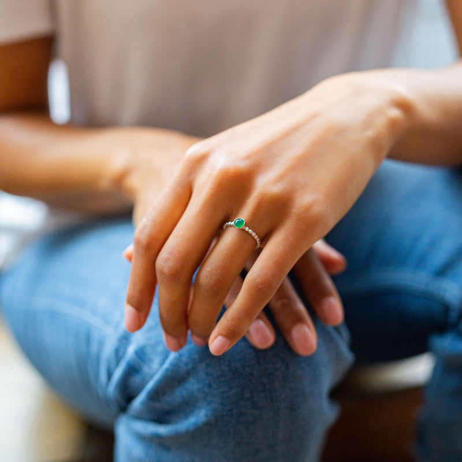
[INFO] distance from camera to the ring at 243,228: 36 cm
